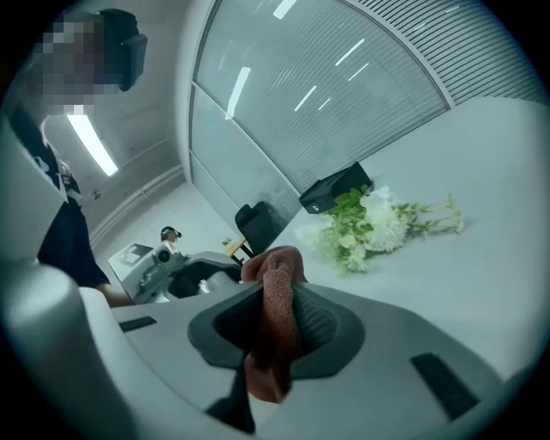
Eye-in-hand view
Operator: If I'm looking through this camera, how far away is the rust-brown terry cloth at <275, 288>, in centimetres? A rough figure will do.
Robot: Around 9 cm.
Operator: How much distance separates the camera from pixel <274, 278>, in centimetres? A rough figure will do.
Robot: Somewhere near 10 cm.
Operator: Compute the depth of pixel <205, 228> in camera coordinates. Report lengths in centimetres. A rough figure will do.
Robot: Its depth is about 262 cm.
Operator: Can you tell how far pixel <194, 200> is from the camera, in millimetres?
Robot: 2674 mm.
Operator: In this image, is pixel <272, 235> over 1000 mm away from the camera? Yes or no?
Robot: Yes.
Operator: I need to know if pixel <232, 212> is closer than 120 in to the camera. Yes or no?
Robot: Yes.
